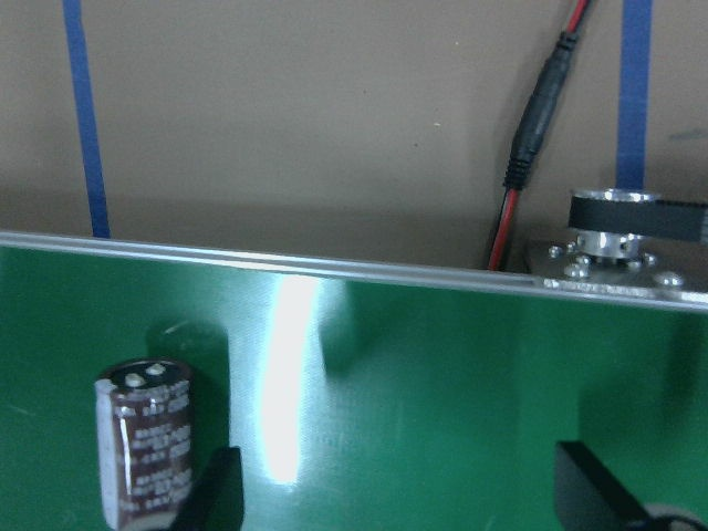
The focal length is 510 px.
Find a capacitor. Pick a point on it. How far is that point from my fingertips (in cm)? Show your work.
Where the fingertips would meet: at (395, 454), depth ≈ 16.0 cm
Capacitor: at (144, 398), depth ≈ 16.2 cm
Ahead = object depth − fingertip depth = 16.2 − 16.0 = 0.2 cm
Right of the fingertips ≈ -7.9 cm
Down from the fingertips ≈ -1.7 cm
Straight-line distance = √(ahead² + right² + down²) = √(0.2² + (-7.9)² + (-1.7)²) = 8.1 cm
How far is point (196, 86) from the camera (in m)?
0.23
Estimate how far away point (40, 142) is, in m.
0.26
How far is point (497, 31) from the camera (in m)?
0.20
